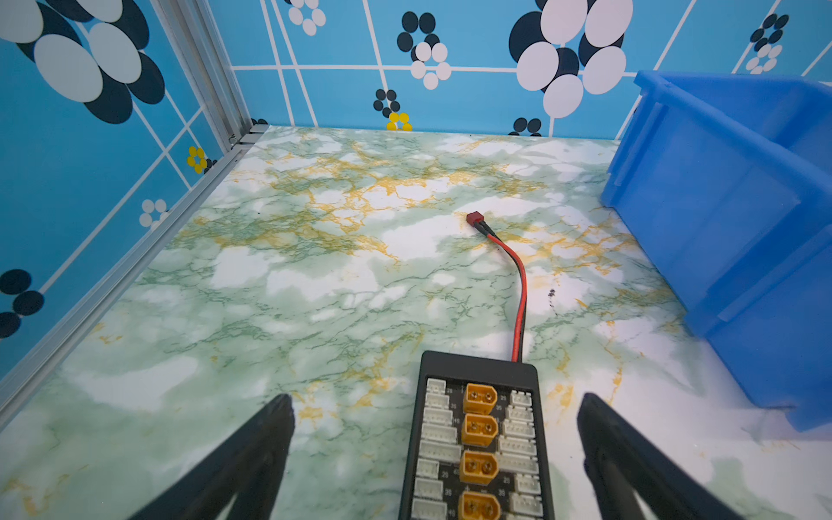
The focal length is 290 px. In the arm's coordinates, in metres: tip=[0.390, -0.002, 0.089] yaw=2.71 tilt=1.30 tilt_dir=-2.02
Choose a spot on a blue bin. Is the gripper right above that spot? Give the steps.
Blue bin: at (717, 190)
Going straight down, the gripper lands at: (421, 467)
Error right in the image ≈ 0.195 m
Error up in the image ≈ 0.129 m
Image right, in the arm's axes = (cos(yaw), sin(yaw)) = (cos(2.71), sin(2.71)) = (-0.908, 0.418)
Image up, in the arm's axes = (-sin(yaw), cos(yaw)) = (-0.418, -0.908)
Move = error right × image right + error up × image up = 0.195 × (-0.908, 0.418) + 0.129 × (-0.418, -0.908) = (-0.231, -0.036) m
Target = tip + move = (0.390, -0.002) + (-0.231, -0.036) = (0.159, -0.038) m
Distance to move = √((-0.231)² + (-0.036)²) = 0.234 m
Lined up (within 0.02 m)? 0.234 ≥ 0.02, so no
